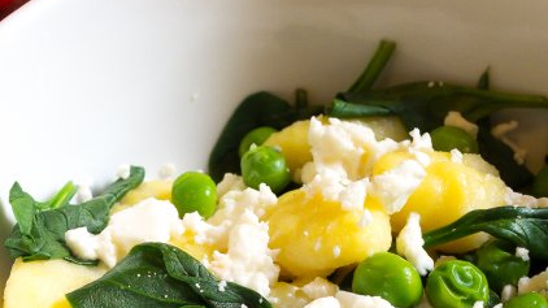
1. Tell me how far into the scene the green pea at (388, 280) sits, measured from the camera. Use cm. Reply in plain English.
In this image, the depth of the green pea at (388, 280) is roughly 24.5 centimetres.
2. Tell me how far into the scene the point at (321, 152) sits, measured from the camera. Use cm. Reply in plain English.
In this image, the depth of the point at (321, 152) is roughly 26.4 centimetres.
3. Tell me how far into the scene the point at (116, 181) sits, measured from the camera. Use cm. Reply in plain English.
In this image, the depth of the point at (116, 181) is roughly 28.5 centimetres.
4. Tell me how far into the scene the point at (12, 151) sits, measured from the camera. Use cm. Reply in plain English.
In this image, the depth of the point at (12, 151) is roughly 26.6 centimetres.
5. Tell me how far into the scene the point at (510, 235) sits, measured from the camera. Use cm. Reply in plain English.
In this image, the depth of the point at (510, 235) is roughly 25.8 centimetres.
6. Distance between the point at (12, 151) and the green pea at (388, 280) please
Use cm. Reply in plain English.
Straight-line distance, the point at (12, 151) to the green pea at (388, 280): 6.5 centimetres.
